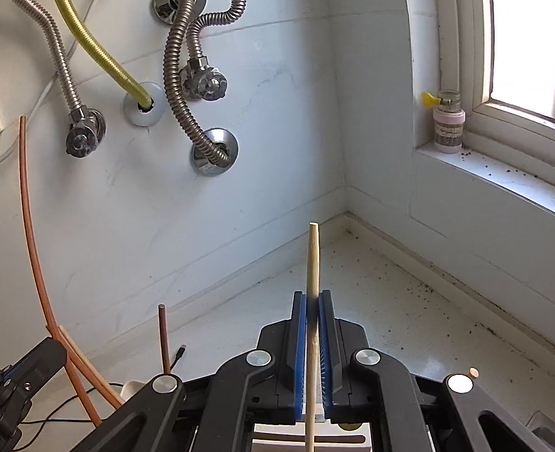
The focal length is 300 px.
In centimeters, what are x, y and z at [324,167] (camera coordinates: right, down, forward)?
(7.8, -9.9, 49.4)

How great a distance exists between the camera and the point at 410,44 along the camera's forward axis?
0.924ft

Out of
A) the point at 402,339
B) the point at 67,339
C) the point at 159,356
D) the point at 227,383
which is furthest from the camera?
the point at 159,356

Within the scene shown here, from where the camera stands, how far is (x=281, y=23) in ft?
1.113

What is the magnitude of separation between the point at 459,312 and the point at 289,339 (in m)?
0.407

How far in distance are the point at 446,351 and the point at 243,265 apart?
34.8 centimetres

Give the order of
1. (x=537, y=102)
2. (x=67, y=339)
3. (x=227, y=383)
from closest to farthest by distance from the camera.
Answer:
(x=227, y=383) < (x=67, y=339) < (x=537, y=102)

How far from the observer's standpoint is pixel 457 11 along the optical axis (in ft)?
0.822

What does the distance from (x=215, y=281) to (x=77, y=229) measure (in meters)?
0.243

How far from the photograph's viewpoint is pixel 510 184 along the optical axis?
26.0cm

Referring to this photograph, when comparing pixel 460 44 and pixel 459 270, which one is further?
pixel 459 270

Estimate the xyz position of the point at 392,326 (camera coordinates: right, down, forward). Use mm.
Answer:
(166, 147, 394)

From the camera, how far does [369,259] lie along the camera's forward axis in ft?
1.681

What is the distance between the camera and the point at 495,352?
307 mm

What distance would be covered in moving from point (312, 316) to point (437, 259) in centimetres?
37.2

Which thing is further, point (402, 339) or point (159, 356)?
point (159, 356)

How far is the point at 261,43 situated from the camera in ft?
1.122

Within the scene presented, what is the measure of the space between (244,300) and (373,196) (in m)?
0.281

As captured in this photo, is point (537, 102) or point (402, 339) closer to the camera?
point (537, 102)

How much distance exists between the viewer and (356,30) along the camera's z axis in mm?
338

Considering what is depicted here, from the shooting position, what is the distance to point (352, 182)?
52.0 centimetres

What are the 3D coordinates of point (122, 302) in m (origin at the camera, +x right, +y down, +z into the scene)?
(-0.244, 0.116, 0.411)

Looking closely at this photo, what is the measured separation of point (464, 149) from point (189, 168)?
1.215 ft
